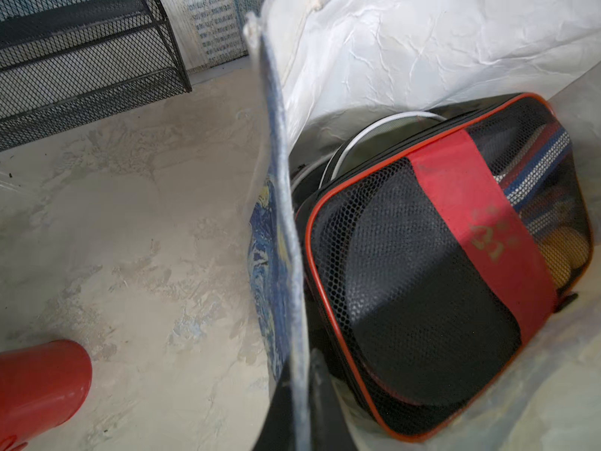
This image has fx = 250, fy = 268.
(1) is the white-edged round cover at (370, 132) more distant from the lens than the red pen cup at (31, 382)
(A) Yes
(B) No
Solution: B
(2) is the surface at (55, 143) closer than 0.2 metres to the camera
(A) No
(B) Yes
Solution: A
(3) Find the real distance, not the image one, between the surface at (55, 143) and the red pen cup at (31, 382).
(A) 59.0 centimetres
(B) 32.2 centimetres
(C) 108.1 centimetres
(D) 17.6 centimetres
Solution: B
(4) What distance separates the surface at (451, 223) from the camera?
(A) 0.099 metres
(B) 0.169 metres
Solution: B
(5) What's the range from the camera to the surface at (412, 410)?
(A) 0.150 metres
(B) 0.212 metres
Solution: A
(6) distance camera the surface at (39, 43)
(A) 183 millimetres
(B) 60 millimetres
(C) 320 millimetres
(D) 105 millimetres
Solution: C
